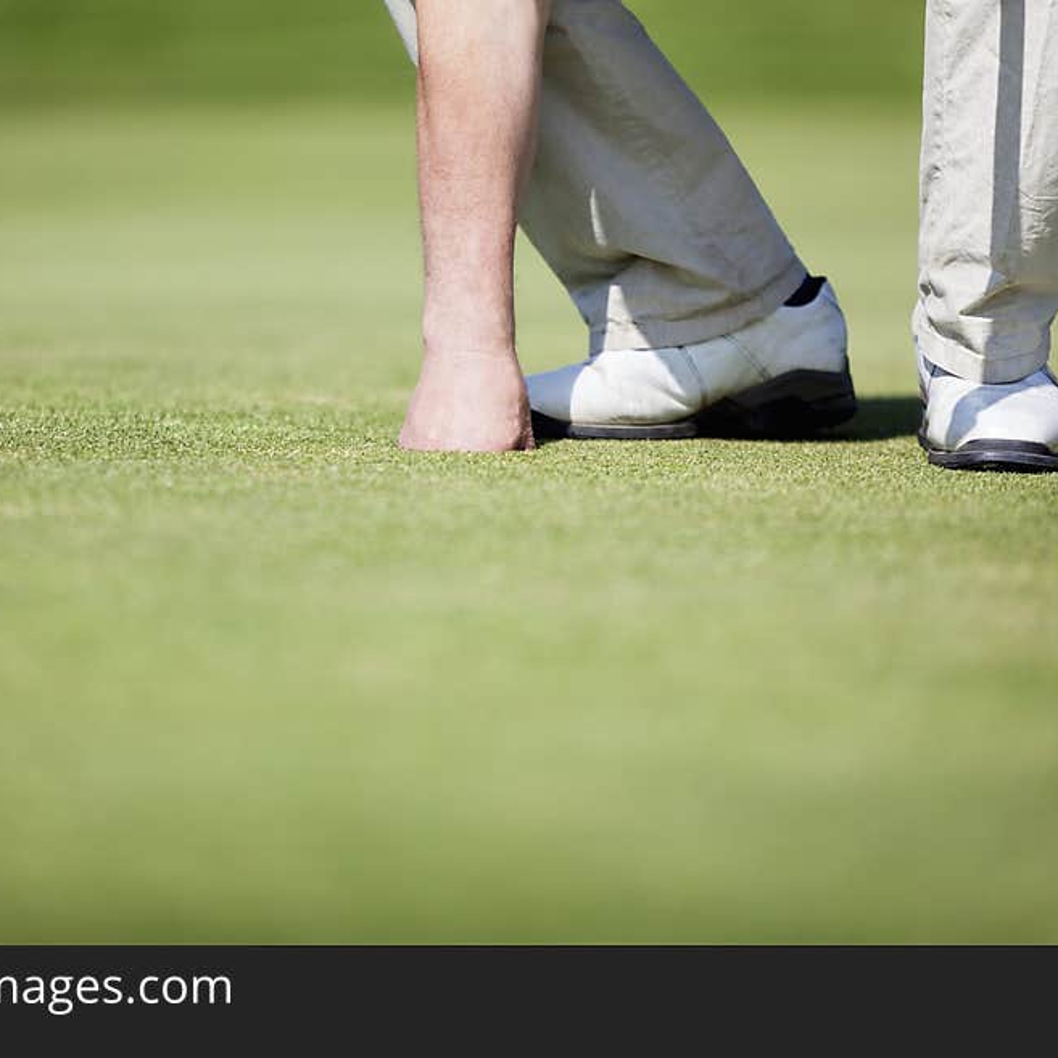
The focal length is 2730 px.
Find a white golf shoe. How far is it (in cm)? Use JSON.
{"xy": [710, 380], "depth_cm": 219.1}
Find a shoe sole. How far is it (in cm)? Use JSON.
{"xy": [738, 413], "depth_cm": 222.7}
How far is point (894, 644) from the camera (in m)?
1.50
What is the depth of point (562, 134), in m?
2.20
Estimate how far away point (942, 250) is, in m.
2.07
